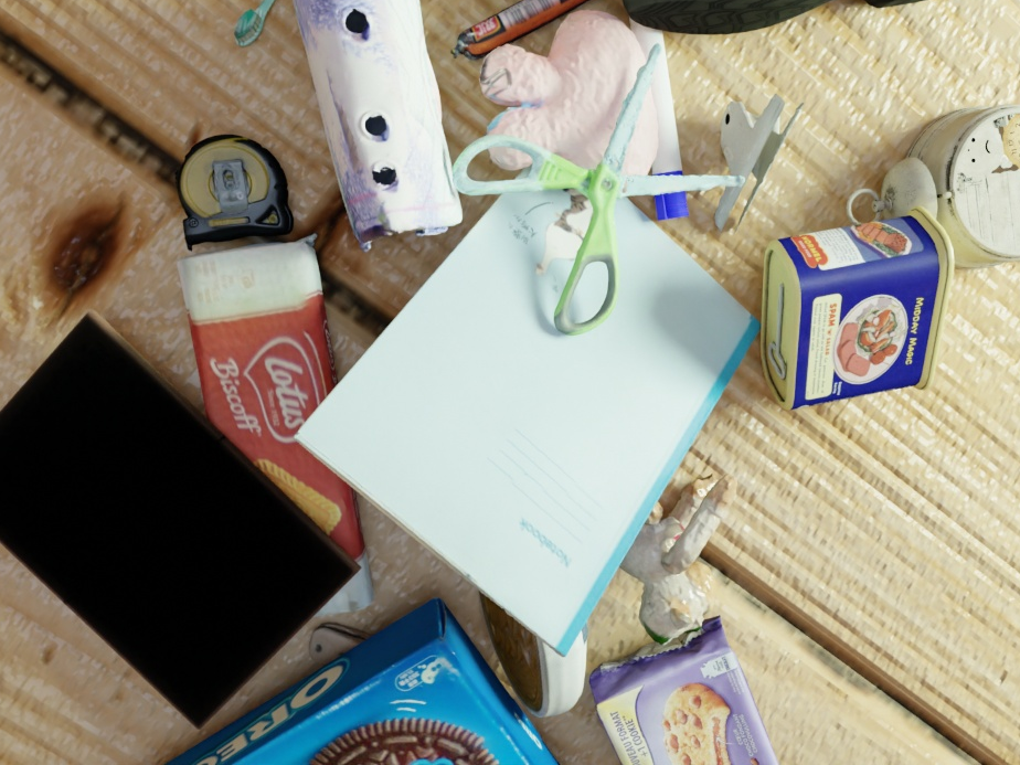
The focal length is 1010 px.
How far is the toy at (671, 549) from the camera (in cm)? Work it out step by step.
Edges: (695, 480), (657, 642)
True size parallel to the image plane ≈ 10.0 cm
Size in pixels = √((695 - 657)² + (642 - 480)²) = 166 px
Depth = focal length · true size / size in pixels = 1010 · 10.0 / 166 = 60.8 cm
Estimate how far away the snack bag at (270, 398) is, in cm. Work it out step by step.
Edges: (256, 244), (318, 615)
True size parallel to the image plane ≈ 22.2 cm
Size in pixels = √((318 - 256)² + (615 - 244)²) = 376 px
Depth = focal length · true size / size in pixels = 1010 · 22.2 / 376 = 59.6 cm
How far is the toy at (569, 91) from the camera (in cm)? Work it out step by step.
Edges: (482, 93), (651, 95)
True size parallel to the image plane ≈ 9.8 cm
Size in pixels = √((651 - 482)² + (95 - 93)²) = 169 px
Depth = focal length · true size / size in pixels = 1010 · 9.8 / 169 = 58.6 cm
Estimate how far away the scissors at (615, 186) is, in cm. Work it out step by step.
Edges: (453, 181), (662, 50)
True size parallel to the image plane ≈ 13.7 cm
Size in pixels = √((662 - 453)² + (181 - 50)²) = 247 px
Depth = focal length · true size / size in pixels = 1010 · 13.7 / 247 = 56.0 cm
